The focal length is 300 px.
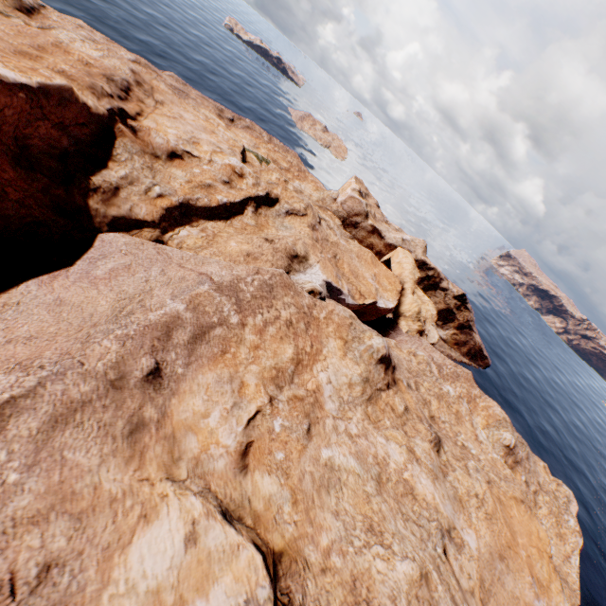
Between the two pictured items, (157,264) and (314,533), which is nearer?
(314,533)

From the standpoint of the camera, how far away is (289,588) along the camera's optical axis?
13375 mm

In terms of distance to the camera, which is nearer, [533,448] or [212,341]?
[212,341]

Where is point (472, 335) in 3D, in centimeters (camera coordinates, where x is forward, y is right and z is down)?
(6869, 3831, 741)

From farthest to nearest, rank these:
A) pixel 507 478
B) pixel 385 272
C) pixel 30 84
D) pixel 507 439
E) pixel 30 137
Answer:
1. pixel 385 272
2. pixel 507 439
3. pixel 507 478
4. pixel 30 137
5. pixel 30 84

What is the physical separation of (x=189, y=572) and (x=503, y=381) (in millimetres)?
83655

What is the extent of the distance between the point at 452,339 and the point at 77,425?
70459mm

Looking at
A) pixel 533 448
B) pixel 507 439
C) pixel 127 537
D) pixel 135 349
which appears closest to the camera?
pixel 127 537

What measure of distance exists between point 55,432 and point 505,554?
2872cm

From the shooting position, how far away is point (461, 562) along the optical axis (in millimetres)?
18734

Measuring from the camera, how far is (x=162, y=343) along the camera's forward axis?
1600 centimetres

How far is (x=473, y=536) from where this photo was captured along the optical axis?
69.1 feet

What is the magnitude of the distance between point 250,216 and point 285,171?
27332 millimetres

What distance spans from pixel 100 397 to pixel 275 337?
1120 cm

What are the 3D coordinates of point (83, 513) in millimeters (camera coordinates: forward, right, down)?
(10359, -7494, 7203)

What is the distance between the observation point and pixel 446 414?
1235 inches

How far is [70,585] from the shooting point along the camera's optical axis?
916cm

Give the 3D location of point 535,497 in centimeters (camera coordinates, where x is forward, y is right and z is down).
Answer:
(3856, 2958, 2476)

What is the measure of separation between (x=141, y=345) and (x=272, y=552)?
1142cm

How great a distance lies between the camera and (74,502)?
408 inches

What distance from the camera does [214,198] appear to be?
2994cm

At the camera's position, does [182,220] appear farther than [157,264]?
Yes

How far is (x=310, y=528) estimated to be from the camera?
1526 centimetres
